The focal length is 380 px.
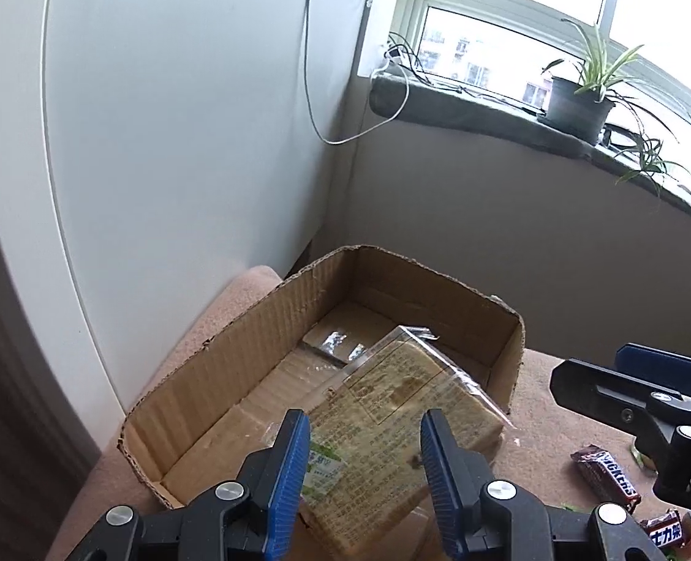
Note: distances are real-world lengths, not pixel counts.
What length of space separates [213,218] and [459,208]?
0.527 meters

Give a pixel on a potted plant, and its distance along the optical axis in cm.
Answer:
(582, 99), 58.4 cm

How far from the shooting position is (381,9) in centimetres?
64.4

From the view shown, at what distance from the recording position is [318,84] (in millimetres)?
480

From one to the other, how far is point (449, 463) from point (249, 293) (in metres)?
0.315

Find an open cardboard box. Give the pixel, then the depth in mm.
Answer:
(202, 357), 207 mm

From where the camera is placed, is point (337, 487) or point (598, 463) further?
point (598, 463)

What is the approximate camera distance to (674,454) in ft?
0.191

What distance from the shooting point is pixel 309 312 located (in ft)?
1.014

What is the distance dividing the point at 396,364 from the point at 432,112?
0.588m

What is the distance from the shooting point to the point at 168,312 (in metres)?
0.280

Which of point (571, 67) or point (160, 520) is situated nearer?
point (160, 520)

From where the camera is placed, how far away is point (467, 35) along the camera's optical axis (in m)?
1.156

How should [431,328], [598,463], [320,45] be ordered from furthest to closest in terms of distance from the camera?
[320,45], [431,328], [598,463]

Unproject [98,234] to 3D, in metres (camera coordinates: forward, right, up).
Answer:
(0.180, -0.140, 0.030)

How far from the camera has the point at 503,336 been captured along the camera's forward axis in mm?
294

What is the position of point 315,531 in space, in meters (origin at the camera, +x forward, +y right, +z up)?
(0.157, -0.017, -0.124)

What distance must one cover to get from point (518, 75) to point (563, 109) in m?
0.745

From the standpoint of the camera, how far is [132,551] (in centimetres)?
5.2
